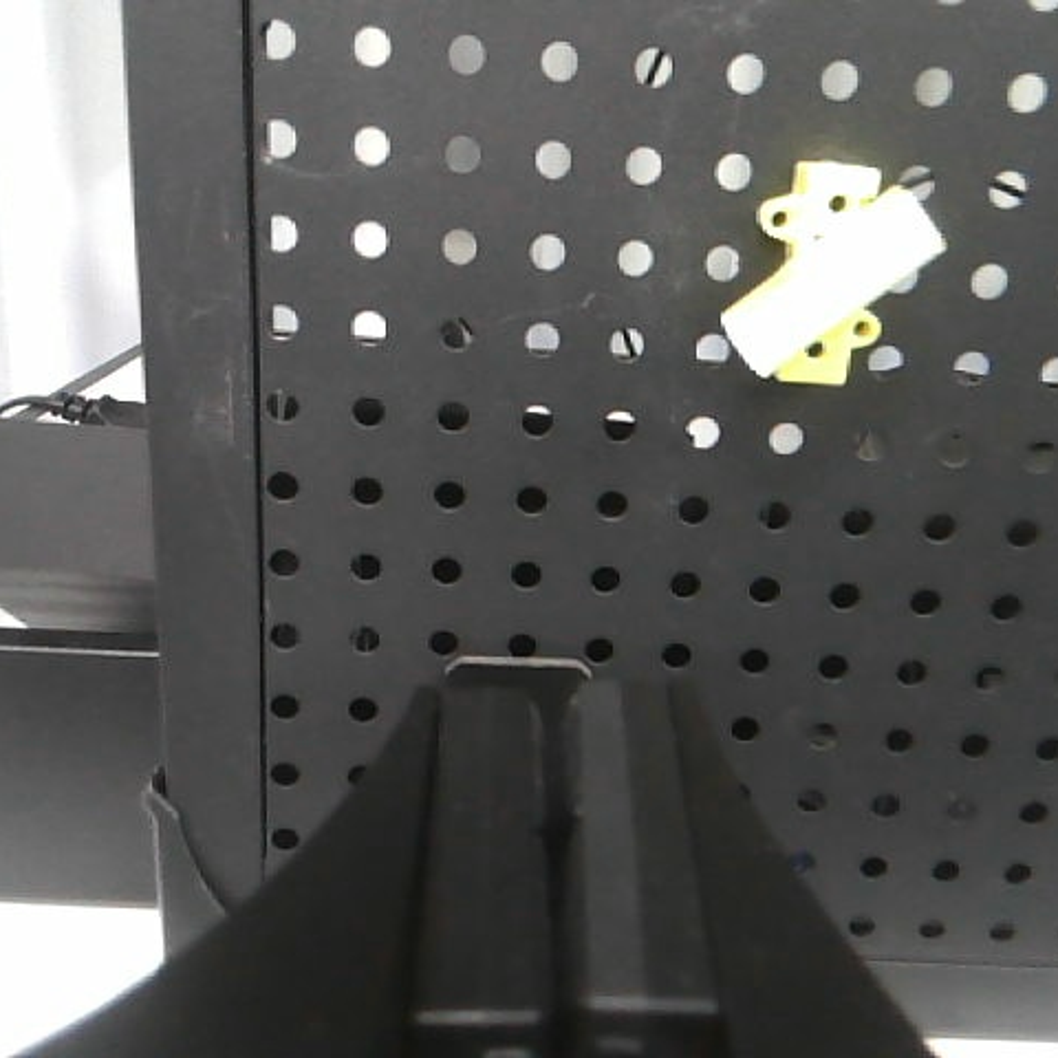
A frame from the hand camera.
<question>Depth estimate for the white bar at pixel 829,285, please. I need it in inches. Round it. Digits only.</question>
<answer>7</answer>
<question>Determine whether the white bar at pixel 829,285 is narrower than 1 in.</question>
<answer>Yes.</answer>
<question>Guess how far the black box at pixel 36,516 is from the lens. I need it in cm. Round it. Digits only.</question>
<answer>25</answer>
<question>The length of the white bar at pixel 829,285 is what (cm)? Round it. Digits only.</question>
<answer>4</answer>
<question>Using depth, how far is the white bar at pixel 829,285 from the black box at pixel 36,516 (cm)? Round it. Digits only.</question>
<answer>19</answer>
